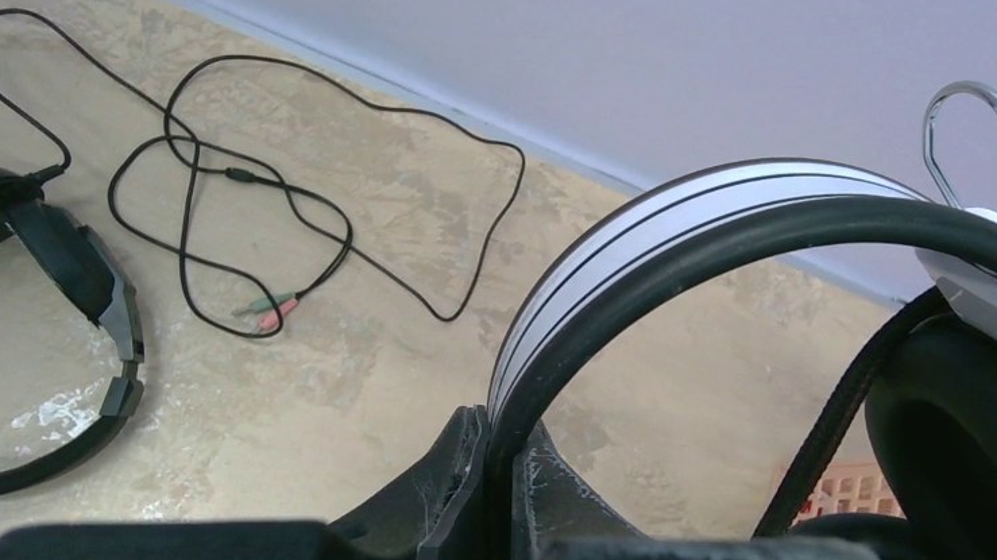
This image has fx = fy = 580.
[INFO] width of the round padded earcup near (43, 226) in scene: 2.8 centimeters
[INFO] camera-to-round padded earcup near (43, 226) distance: 34.1 centimeters
